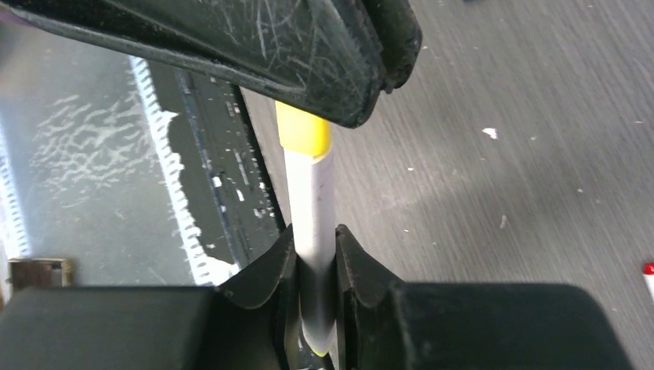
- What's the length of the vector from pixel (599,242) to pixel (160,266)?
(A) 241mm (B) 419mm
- (B) 419mm
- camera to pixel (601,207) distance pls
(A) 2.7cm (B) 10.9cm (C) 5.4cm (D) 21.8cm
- (D) 21.8cm
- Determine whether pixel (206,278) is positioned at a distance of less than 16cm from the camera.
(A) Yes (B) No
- (B) No
